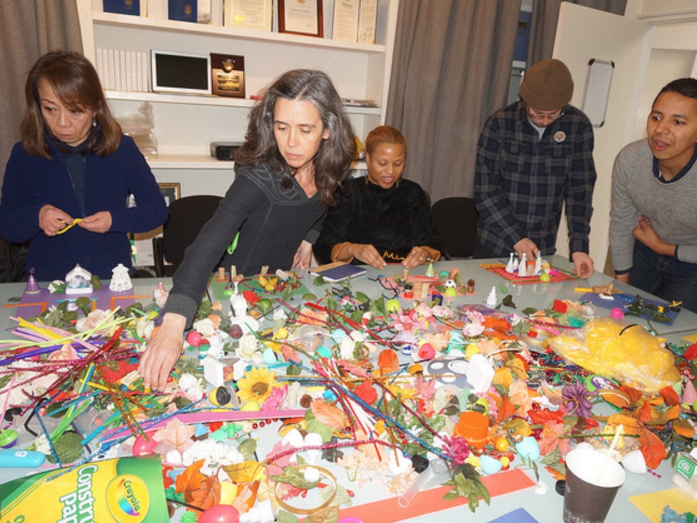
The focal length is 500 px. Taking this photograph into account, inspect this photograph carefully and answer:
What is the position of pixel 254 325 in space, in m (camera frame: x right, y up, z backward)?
(-0.28, -0.19, -1.51)

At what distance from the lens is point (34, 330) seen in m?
1.45

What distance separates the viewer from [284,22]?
3.27 m

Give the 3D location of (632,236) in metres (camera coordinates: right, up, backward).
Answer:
(1.41, 0.12, -2.45)

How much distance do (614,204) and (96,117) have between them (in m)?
2.38

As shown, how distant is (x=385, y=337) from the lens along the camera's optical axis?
5.14 feet

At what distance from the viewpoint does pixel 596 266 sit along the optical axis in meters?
4.88

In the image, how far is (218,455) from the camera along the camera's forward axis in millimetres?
1024

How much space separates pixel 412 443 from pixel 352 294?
0.85 m

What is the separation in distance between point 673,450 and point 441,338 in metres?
0.64

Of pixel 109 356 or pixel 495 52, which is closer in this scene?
pixel 109 356

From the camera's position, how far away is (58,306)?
1.63m

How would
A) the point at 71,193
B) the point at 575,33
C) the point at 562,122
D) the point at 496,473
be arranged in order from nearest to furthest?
the point at 496,473 < the point at 71,193 < the point at 562,122 < the point at 575,33

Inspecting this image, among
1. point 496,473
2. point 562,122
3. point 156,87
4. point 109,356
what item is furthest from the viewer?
point 156,87

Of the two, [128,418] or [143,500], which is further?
[128,418]

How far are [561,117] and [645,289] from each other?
981 millimetres

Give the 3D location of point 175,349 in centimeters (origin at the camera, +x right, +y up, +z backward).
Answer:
(-42, -21, -122)

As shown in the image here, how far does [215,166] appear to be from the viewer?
3297 millimetres

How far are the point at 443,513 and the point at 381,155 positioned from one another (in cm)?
180

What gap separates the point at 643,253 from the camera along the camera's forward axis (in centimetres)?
242

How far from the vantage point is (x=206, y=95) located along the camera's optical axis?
323 centimetres

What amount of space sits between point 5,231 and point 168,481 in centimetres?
156

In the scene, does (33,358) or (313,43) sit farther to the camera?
(313,43)
